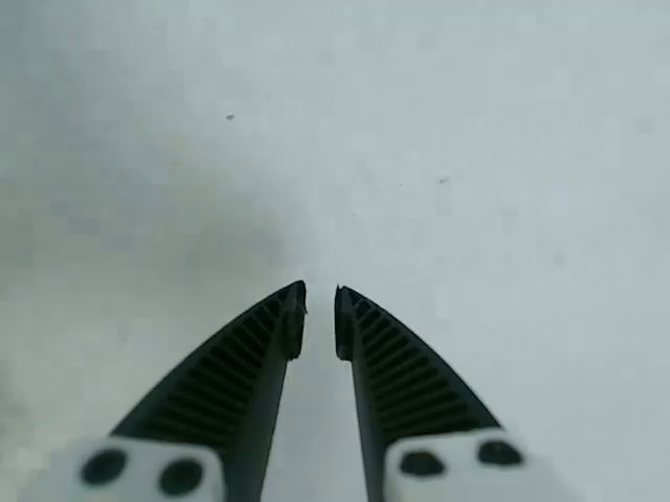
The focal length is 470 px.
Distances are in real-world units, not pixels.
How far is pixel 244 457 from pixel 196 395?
1.5cm

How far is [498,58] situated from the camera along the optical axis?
0.482ft

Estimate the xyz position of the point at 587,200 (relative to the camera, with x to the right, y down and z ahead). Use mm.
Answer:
(82, -17, 162)

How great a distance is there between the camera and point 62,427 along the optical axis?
0.631 ft

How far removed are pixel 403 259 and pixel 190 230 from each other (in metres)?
0.08

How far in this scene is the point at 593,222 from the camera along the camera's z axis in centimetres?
16.5

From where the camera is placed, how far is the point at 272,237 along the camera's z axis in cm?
17.2

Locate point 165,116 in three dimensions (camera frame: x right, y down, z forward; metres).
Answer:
(-0.060, -0.045, 0.157)

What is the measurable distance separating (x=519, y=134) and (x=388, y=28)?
0.05 meters

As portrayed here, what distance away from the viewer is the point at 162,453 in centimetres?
7.5

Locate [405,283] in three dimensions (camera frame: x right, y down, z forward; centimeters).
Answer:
(2.2, 1.2, 17.6)

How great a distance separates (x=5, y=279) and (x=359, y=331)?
0.465ft

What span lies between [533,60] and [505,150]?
2.8 cm

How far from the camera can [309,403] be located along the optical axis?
19.1cm

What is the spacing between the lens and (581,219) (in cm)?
16.4

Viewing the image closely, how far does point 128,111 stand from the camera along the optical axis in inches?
6.13

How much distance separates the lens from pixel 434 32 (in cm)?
14.5

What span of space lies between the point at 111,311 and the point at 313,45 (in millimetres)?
123
